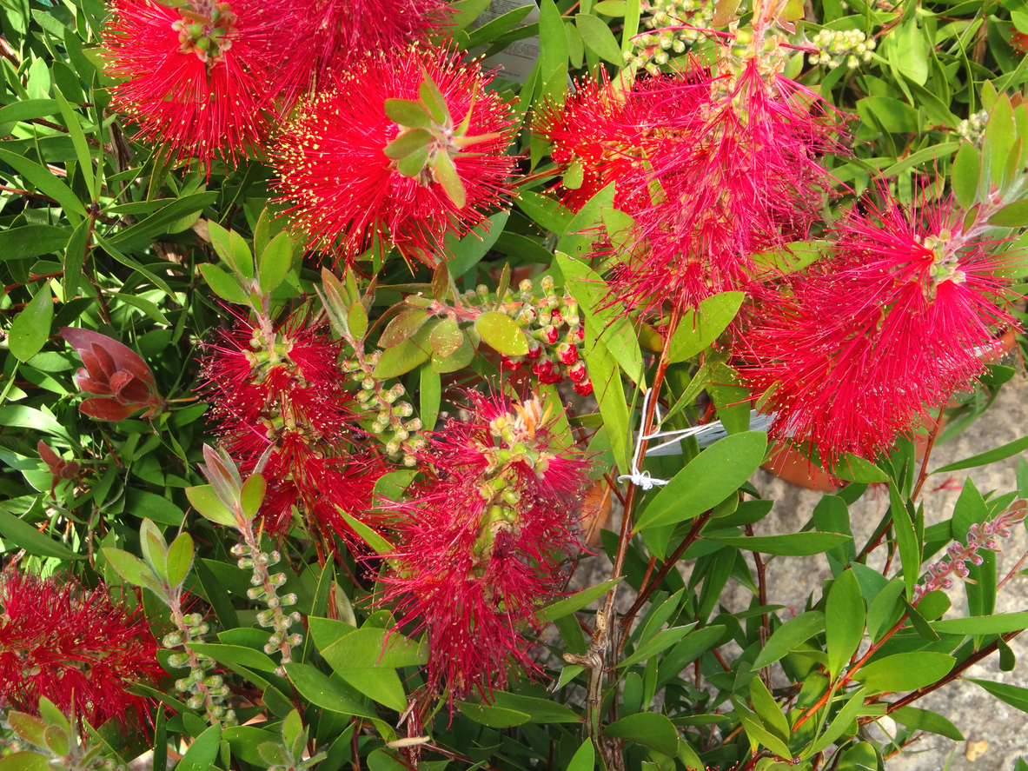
I need the length of the red bottlebrush flower located at x=484, y=541.
0.108 m.
Which is closer to the camera if you compare the green leaf located at x=782, y=541 and the red bottlebrush flower located at x=484, y=541?
The red bottlebrush flower.
More than 0.1 m wide: is that true of the red bottlebrush flower located at x=484, y=541? Return a boolean.
False
What's the camera depth reading for the reddish-brown branch located at x=928, y=454?
0.461 m.
How broad is the reddish-brown branch located at x=928, y=454?
0.003 m.
What's the z-distance of the white wire twist tie located at x=659, y=434 from the camera?
0.379 m.
